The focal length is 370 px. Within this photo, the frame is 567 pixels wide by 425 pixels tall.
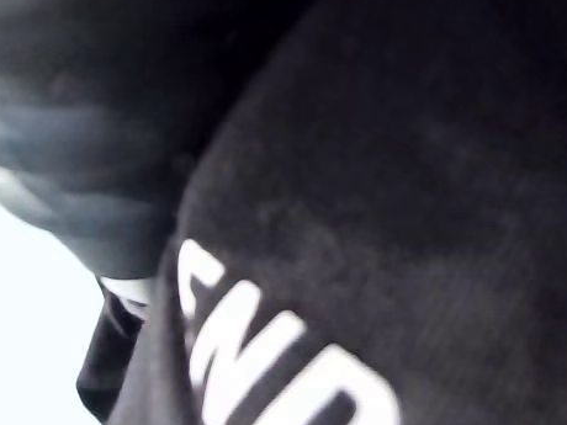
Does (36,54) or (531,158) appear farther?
(36,54)

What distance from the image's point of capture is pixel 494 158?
0.086 meters

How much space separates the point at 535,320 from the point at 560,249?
0.054ft

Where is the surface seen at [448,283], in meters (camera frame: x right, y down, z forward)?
(0.040, 0.017, 0.088)

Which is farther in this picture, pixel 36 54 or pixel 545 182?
pixel 36 54

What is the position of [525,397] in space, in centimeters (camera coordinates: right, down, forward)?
(5.2, 3.9, 7.7)

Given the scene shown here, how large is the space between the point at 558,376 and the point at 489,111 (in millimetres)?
61

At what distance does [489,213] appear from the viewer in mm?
87

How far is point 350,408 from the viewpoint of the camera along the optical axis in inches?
3.60

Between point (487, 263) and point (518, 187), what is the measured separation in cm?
1.9

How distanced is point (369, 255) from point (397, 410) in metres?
0.036

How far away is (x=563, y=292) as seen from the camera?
0.253 ft

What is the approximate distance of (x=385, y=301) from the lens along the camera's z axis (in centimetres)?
9.2

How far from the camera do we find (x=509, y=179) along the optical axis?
0.084m

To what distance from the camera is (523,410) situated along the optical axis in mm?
77

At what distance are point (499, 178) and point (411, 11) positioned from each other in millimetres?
45

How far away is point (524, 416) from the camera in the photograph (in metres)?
0.077

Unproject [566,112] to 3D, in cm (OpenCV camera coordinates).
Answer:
(6.4, -2.3, 7.9)

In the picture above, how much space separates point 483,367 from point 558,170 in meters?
0.047

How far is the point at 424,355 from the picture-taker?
0.088 m
